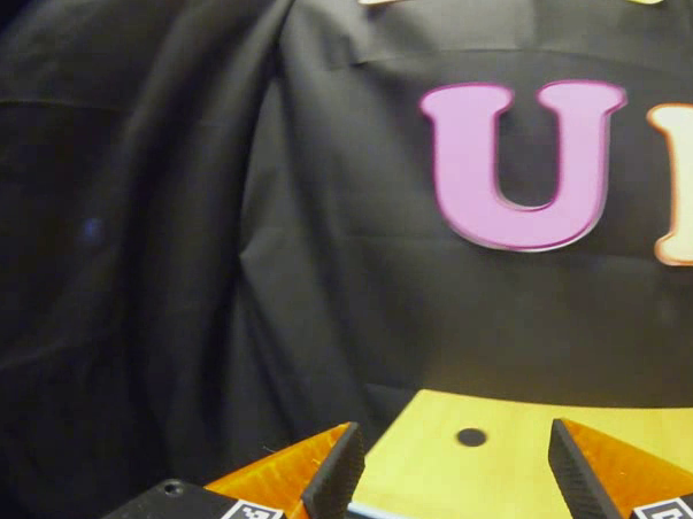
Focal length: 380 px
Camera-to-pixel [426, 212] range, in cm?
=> Somewhere near 60.0 cm.
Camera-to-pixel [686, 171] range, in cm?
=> Somewhere near 35.9 cm.
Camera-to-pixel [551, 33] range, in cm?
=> Somewhere near 44.0 cm.
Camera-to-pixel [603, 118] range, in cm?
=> Somewhere near 40.9 cm.
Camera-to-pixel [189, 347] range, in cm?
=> Somewhere near 68.7 cm.
